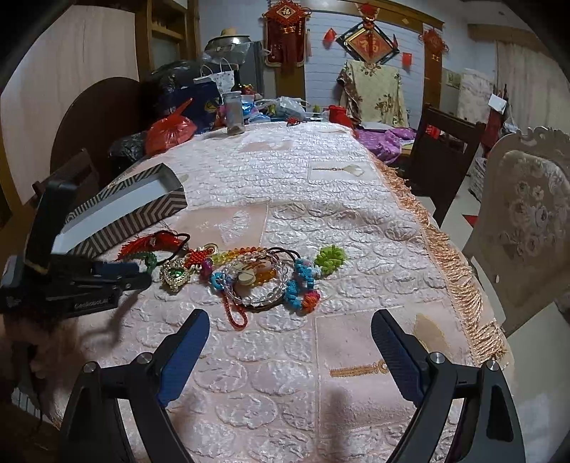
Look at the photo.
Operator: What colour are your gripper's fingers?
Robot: Black.
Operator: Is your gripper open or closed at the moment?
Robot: My gripper is open.
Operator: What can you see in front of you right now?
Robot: I see a long table with a pale quilted cloth, a pile of colourful beaded jewellery in the middle, a camera held at the left, chairs around it and red decorations on the far wall.
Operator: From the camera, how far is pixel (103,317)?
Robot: About 17.6 centimetres
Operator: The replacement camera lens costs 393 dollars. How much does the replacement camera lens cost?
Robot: 393 dollars.
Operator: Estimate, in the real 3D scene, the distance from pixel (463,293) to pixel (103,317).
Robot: About 39.8 centimetres
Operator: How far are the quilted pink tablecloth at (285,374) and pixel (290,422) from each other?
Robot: About 3.7 centimetres
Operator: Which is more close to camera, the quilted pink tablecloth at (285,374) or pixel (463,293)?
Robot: The quilted pink tablecloth at (285,374)
